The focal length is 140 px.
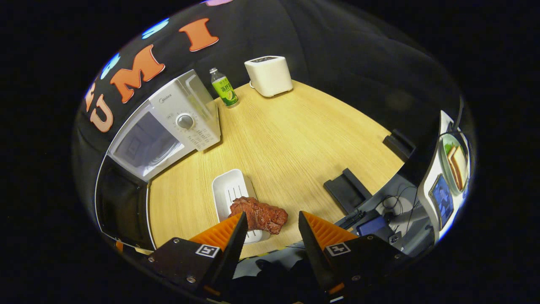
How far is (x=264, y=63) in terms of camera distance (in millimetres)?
329

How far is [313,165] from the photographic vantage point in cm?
24.7

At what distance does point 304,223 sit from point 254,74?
49.3cm

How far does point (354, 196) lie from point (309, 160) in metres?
0.119

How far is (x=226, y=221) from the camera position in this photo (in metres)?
0.115

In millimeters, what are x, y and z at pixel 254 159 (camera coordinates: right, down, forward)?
(-36, 10, 298)

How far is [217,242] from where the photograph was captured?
0.253 feet

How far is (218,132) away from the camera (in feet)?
1.173

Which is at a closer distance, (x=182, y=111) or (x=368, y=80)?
(x=182, y=111)

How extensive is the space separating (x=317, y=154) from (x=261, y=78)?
0.333 metres

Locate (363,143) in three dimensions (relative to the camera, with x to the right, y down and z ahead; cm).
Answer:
(20.2, -2.9, 24.1)

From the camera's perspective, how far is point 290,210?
0.205m

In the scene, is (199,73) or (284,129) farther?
(199,73)

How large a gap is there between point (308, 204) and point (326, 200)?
1.24 inches

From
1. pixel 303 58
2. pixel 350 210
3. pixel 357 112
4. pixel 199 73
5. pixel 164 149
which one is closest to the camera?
pixel 350 210

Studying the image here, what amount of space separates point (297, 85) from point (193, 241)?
59.8 cm

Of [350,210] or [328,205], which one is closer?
[350,210]

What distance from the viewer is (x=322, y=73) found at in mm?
639

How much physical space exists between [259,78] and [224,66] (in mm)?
377

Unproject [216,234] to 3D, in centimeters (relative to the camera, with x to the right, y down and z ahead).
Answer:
(-4.6, 7.6, 8.9)

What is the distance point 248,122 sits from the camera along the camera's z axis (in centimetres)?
39.7

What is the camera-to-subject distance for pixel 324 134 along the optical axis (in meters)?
0.288

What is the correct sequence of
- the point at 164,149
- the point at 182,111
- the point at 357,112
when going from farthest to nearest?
the point at 164,149 > the point at 357,112 > the point at 182,111
